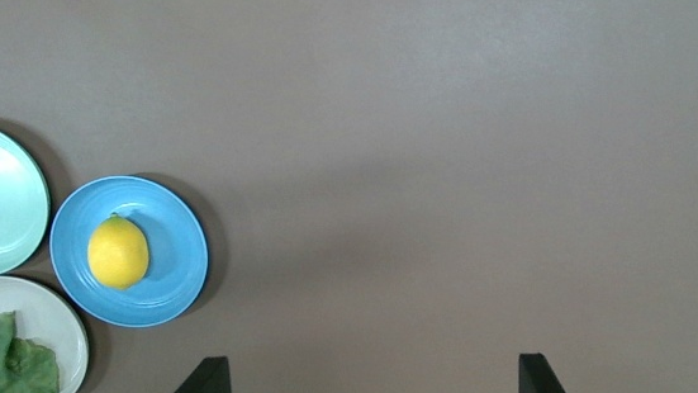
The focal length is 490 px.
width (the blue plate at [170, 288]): 19.2 cm.
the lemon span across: 7.6 cm.
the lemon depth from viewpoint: 57.1 cm.
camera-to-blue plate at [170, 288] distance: 62.8 cm.
